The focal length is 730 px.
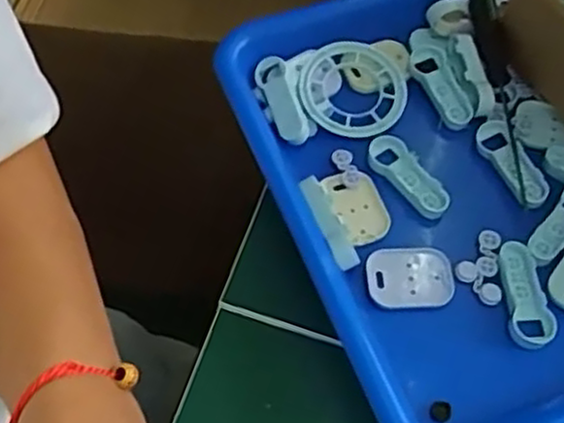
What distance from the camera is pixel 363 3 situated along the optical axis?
1.309 ft

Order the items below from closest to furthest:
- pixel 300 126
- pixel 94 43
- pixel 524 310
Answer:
1. pixel 524 310
2. pixel 300 126
3. pixel 94 43

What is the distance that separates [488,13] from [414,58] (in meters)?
0.047

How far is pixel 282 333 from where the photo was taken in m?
0.337

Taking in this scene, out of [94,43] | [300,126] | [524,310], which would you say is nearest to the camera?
[524,310]

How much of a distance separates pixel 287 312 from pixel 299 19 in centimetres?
15.9

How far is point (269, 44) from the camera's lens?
15.45 inches

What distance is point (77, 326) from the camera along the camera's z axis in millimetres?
284

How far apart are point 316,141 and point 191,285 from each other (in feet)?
1.298

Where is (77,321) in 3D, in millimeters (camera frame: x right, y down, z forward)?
(-81, 43, 286)

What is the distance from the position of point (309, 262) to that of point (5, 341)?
0.433 ft

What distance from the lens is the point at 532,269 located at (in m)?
0.348

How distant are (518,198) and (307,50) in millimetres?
136

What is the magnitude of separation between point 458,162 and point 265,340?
0.467ft

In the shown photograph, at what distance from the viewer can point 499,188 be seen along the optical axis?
1.231 ft

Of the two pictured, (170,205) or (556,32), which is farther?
(170,205)

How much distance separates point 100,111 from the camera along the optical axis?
70.4 centimetres

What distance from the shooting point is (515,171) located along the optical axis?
374 mm

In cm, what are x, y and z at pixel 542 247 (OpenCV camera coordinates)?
(12.4, 1.7, 35.2)

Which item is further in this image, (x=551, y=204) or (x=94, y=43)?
(x=94, y=43)

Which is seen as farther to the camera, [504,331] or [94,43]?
[94,43]

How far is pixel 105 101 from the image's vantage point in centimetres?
69.7

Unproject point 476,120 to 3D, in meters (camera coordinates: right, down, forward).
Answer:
(0.102, -0.048, 0.387)
